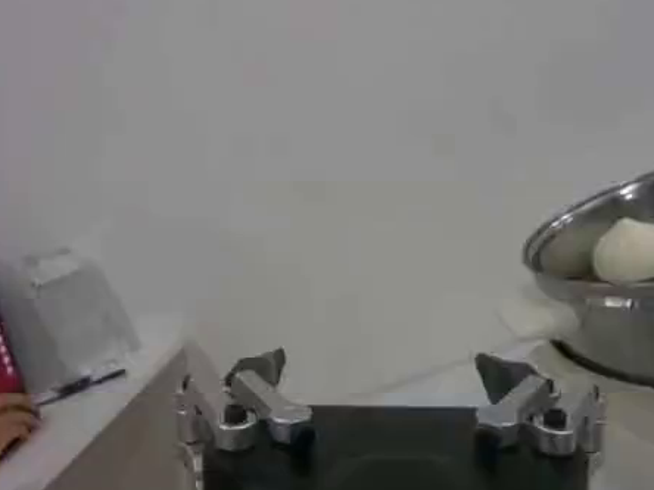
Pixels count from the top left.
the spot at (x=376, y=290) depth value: 0.757 m
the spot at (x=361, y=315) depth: 0.771 m
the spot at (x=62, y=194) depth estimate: 0.789 m
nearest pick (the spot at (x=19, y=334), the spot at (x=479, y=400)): The spot at (x=479, y=400)
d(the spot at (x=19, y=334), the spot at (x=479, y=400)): 0.759 m
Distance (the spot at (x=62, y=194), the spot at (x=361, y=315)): 0.508 m
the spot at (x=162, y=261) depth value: 0.794 m
